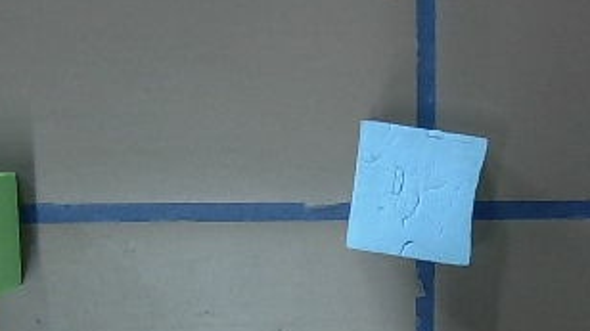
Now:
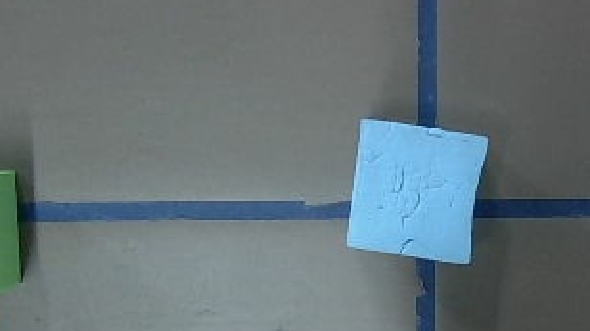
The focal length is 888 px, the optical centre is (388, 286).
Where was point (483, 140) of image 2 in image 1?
[482, 142]
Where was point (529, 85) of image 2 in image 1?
[528, 87]
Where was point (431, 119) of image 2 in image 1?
[431, 121]
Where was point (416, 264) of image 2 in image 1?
[416, 266]
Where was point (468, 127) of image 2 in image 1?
[467, 129]
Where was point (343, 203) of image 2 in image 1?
[343, 205]
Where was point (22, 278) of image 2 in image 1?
[22, 279]
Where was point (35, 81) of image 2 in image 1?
[36, 83]
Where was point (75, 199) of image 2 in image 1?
[76, 201]
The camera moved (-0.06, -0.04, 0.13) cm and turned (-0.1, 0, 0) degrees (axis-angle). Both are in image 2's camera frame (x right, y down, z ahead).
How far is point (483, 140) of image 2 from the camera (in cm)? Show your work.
Same point in image 1: (482, 142)
Lens distortion: small
With the camera's turn undone = (482, 142) rotated by (0.1, 0, 0) degrees = (482, 140)
Parallax in x = 482 - 483 = -1 px, too small to triangulate
Depth: about 40.5 cm
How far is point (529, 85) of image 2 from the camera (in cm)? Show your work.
Same point in image 1: (528, 87)
Lens distortion: small
With the camera's turn undone = (528, 87) rotated by (0.1, 0, 0) degrees = (528, 85)
Parallax in x = 528 - 529 = -1 px, too small to triangulate
Depth: about 45.9 cm
